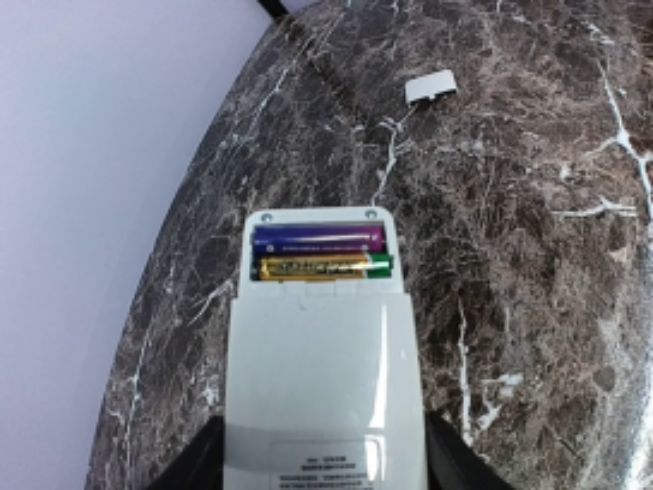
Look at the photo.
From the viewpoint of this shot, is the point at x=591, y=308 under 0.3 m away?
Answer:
Yes.
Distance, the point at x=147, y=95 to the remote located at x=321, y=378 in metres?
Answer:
Measured in 3D, the distance from the point at x=147, y=95 to the remote located at x=321, y=378 is 0.592 m.
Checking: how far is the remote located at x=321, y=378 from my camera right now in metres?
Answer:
The remote located at x=321, y=378 has a depth from the camera of 0.090 m.
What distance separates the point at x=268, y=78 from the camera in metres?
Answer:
Judging by eye, the point at x=268, y=78 is 0.538 m from the camera.
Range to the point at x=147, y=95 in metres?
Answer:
The estimated depth of the point at x=147, y=95 from the camera is 0.513 m.
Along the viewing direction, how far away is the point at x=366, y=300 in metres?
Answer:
The distance from the camera to the point at x=366, y=300 is 0.102 m.
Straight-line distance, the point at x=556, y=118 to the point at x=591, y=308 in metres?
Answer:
The straight-line distance between the point at x=556, y=118 and the point at x=591, y=308 is 0.166 m.
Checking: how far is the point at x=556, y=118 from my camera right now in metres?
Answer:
Measured from the camera, the point at x=556, y=118 is 0.242 m away.
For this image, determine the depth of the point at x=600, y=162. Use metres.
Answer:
The camera is separated from the point at x=600, y=162 by 0.208 m.
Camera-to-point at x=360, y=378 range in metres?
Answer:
Judging by eye, the point at x=360, y=378 is 0.090 m from the camera.
